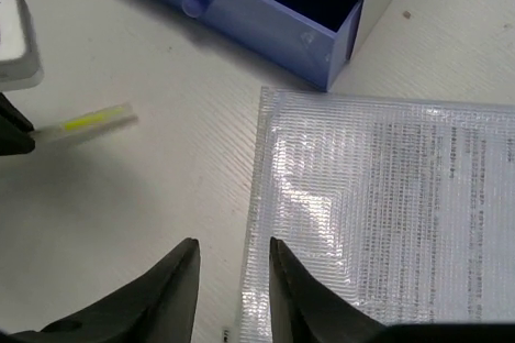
Input: From the tips of the fingers, how far forward along the approach axis is the blue drawer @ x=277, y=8?
[1] 6.8 centimeters
[2] 10.8 centimeters
[3] 4.2 centimeters
[4] 17.2 centimeters
Output: [4] 17.2 centimeters
Input: State the lateral offset of the blue drawer with respect to the gripper tips.
[1] 2.0 centimeters left
[2] 2.0 centimeters right
Output: [2] 2.0 centimeters right
